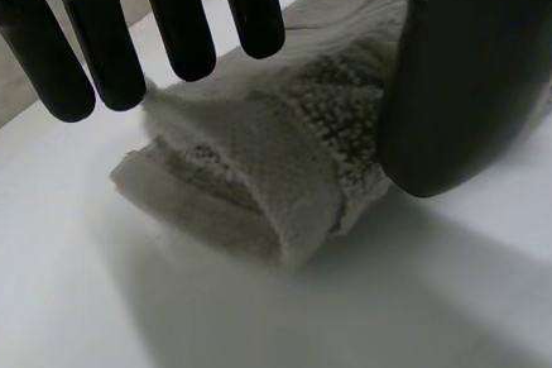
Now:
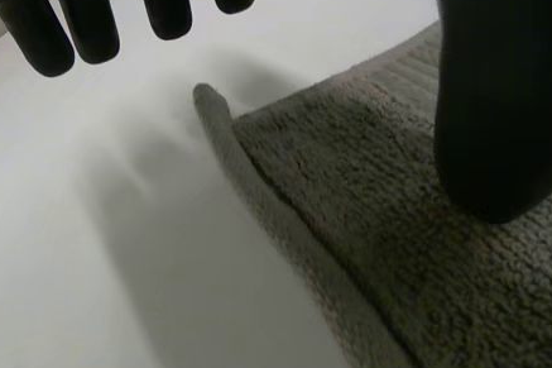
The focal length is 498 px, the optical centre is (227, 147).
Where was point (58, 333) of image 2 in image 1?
out of view
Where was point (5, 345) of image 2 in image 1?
out of view
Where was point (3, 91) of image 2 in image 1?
[18, 163]
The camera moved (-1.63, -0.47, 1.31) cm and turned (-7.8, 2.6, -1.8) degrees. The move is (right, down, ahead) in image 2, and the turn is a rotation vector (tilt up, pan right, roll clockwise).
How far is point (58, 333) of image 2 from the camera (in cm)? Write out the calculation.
Same point in image 1: out of view, so can't triangulate
Estimated depth ~ 17.3 cm
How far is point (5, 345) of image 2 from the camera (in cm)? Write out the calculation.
Same point in image 1: out of view, so can't triangulate
Estimated depth ~ 18.4 cm
